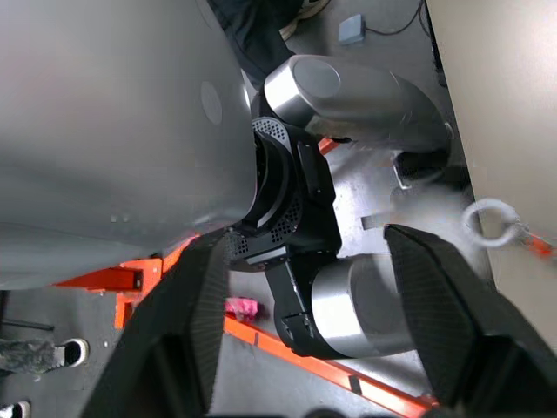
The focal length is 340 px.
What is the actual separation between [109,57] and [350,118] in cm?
32.4

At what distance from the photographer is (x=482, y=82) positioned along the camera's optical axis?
193mm

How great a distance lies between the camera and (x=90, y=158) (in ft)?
0.317

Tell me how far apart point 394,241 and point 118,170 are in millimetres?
87

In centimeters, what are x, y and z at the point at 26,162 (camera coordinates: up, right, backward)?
(1.2, -6.1, -8.4)

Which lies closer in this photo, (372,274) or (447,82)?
(447,82)

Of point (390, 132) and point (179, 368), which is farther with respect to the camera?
point (390, 132)

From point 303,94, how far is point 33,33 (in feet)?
0.932

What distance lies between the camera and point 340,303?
0.281m

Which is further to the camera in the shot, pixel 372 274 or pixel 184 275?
pixel 372 274

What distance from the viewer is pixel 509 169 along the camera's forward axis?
6.95 inches

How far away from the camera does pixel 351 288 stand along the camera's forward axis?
280mm

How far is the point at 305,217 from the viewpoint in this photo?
0.936ft

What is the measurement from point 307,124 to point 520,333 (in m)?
0.327

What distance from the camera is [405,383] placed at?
0.797 metres

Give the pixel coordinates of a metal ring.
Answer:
(488,223)

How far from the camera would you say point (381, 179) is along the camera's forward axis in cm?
97.2

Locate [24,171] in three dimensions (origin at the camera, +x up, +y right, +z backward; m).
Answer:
(0.010, -0.062, -0.084)
